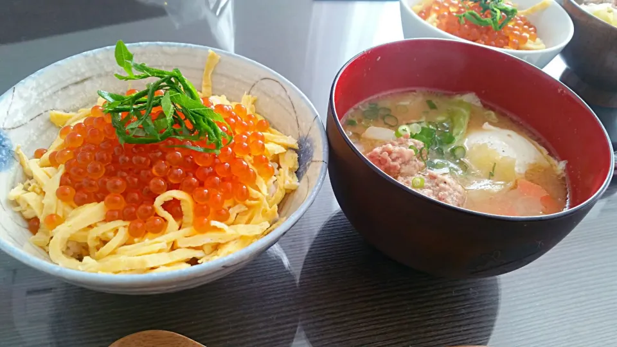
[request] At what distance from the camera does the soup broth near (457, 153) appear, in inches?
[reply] about 12.1 in
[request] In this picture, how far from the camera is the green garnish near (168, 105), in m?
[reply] about 0.253 m
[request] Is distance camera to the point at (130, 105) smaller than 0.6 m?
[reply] yes
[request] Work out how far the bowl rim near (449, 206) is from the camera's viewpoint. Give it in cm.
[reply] about 22.7 cm
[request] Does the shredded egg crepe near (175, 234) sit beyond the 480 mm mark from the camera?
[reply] no
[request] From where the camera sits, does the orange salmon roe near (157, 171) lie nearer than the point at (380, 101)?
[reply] yes
